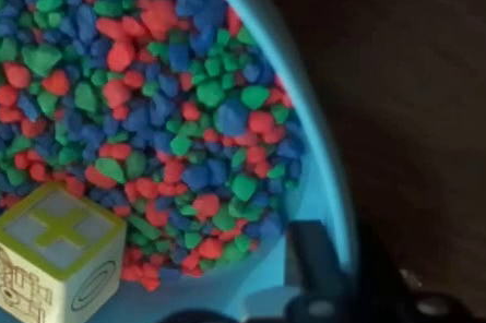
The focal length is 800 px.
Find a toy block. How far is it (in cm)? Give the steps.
Pixel: (55, 263)
Opposite edges: (14, 316), (90, 203)
Size in the image = √((90 - 14)² + (316 - 203)²) = 136 px
Physical size ≈ 4.3 cm
Distance from the camera = focal length × physical size / size in the image = 800 × 4.3 / 136 = 25.3 cm
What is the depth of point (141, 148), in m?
0.24
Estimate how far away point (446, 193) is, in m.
0.27
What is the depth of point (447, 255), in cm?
28.1
